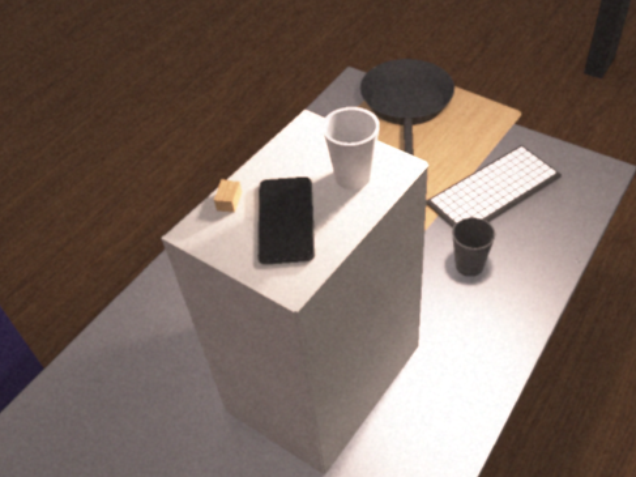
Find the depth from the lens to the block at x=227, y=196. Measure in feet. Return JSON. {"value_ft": 3.2}
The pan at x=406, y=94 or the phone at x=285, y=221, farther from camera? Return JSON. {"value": "pan"}
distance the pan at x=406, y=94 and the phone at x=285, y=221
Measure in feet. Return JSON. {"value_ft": 3.3}
